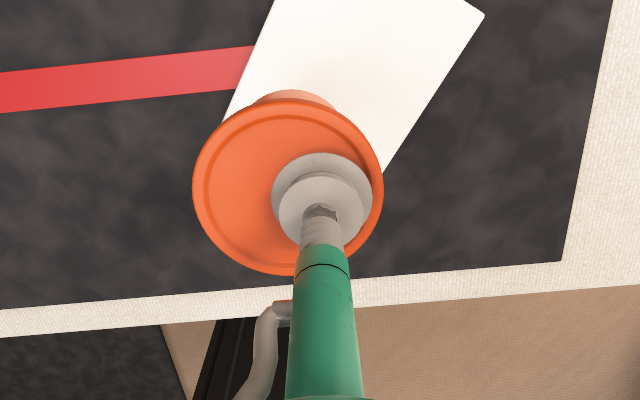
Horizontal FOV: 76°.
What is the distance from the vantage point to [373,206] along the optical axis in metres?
0.182

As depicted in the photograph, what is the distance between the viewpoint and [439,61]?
0.353 meters

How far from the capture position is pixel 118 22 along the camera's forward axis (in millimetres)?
345

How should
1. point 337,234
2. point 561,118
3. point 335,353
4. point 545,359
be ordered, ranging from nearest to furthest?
point 335,353 < point 337,234 < point 561,118 < point 545,359

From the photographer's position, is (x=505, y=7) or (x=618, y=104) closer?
(x=505, y=7)

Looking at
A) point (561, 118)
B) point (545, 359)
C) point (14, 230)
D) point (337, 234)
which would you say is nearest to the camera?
point (337, 234)

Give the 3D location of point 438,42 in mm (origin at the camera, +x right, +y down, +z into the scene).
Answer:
(101, -134, 346)

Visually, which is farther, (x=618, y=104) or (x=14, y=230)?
(x=14, y=230)

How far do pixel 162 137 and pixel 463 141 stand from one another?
290mm

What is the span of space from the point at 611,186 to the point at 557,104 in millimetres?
120

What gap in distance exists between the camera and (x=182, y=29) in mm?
348

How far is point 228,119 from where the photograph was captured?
16.4 cm

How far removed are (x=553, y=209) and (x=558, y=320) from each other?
1.265 m

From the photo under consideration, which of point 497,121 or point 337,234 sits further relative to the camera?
point 497,121

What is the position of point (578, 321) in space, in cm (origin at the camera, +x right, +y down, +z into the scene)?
(92.7, 43.6, 145.9)

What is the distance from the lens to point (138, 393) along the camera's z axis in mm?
1580

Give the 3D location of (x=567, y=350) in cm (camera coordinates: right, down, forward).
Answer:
(92.6, 56.3, 152.2)

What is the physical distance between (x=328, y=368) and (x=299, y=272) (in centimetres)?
4.0

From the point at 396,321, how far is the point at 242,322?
0.791 meters

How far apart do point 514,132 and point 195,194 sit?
0.329 m

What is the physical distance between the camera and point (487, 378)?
1.585 m

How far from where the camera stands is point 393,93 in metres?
0.365

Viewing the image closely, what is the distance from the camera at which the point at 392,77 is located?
14.13 inches
